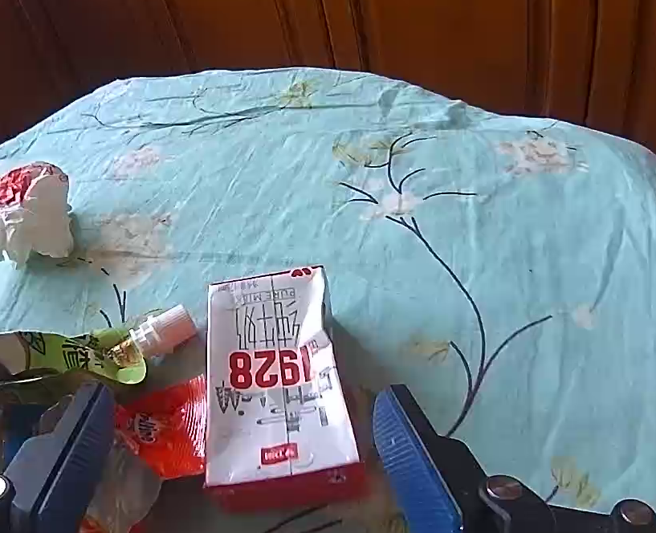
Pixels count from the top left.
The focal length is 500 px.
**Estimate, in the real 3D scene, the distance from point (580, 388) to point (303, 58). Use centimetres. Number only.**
84.5

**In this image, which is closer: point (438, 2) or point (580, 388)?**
point (580, 388)

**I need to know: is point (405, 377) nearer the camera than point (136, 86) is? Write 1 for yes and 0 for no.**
1

